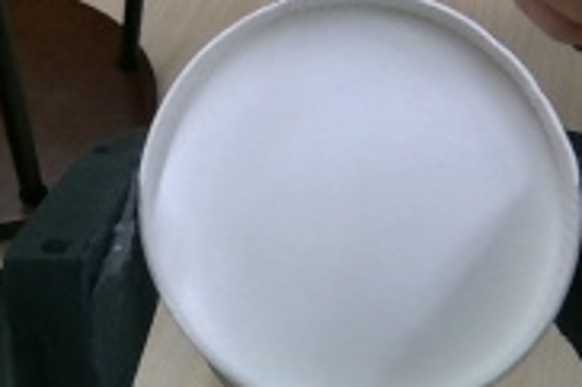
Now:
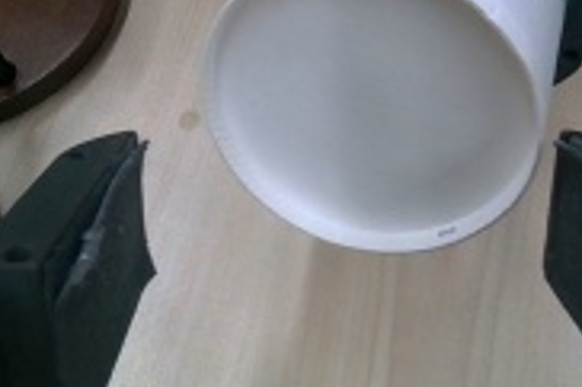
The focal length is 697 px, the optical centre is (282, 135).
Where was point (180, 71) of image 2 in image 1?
hidden
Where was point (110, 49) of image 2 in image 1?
hidden
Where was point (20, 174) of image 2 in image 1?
hidden
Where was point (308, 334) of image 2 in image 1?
out of view
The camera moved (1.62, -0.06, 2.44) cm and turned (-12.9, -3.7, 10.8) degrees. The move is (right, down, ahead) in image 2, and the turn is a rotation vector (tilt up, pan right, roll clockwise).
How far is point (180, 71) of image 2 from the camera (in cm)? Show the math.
Match in image 1: hidden, so can't triangulate
Estimated depth: about 21.3 cm
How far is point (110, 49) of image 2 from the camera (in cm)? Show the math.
Match in image 1: hidden, so can't triangulate
Estimated depth: about 21.6 cm
